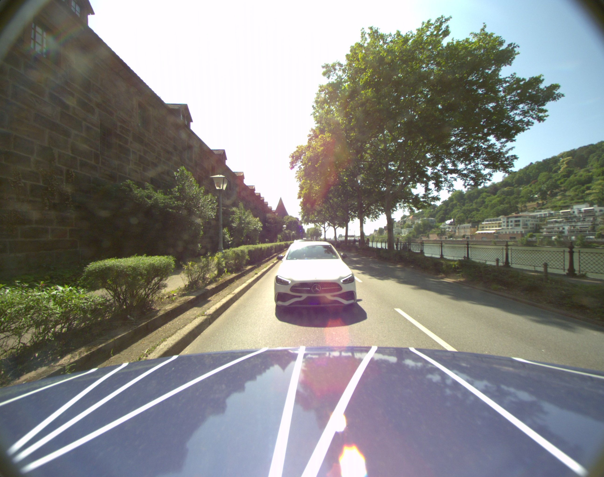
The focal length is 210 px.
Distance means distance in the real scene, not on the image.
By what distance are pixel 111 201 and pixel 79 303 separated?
21.8ft

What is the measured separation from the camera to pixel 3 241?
549 cm

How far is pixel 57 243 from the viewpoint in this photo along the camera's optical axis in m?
6.73

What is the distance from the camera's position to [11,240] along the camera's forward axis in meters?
5.64

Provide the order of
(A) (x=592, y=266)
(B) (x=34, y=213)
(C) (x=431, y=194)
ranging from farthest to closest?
(C) (x=431, y=194)
(A) (x=592, y=266)
(B) (x=34, y=213)

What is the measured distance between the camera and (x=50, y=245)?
6.54m

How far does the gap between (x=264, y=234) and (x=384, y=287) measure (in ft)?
116

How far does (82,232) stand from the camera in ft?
24.6

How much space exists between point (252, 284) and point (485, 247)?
12745 mm

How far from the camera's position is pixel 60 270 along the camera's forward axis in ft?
20.6

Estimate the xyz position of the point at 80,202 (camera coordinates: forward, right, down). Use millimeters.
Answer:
(7259, -7613, -1307)

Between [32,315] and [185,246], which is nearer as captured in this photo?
[32,315]

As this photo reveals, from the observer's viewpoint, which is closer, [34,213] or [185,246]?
[34,213]

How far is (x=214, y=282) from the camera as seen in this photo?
654 centimetres

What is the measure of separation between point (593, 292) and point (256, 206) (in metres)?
35.5

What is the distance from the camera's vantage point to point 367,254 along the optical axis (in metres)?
20.1

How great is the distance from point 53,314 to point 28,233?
6.30 meters

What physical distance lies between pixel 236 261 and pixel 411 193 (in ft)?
88.5

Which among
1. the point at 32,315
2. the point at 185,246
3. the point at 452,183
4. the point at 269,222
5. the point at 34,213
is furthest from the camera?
the point at 269,222

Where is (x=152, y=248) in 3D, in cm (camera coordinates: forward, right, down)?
(863, -615, 30)

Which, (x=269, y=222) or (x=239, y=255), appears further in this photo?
(x=269, y=222)

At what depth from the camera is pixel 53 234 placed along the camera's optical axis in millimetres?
6611

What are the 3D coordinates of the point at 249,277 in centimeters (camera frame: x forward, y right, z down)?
(830, -209, 143)
